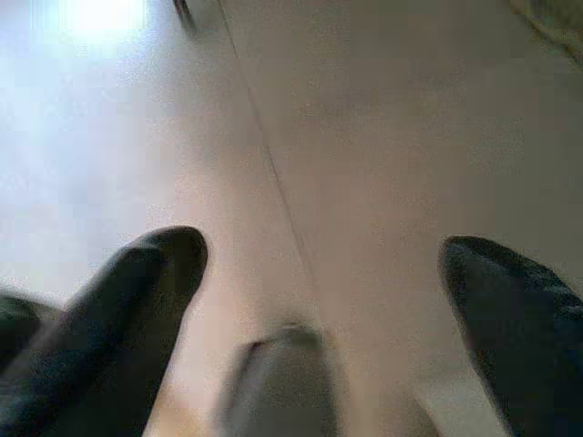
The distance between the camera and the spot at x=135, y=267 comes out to 7.0 centimetres.
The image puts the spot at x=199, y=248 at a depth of 9.8 centimetres.
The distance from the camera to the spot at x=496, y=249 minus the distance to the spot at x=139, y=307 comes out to 2.1 centimetres.
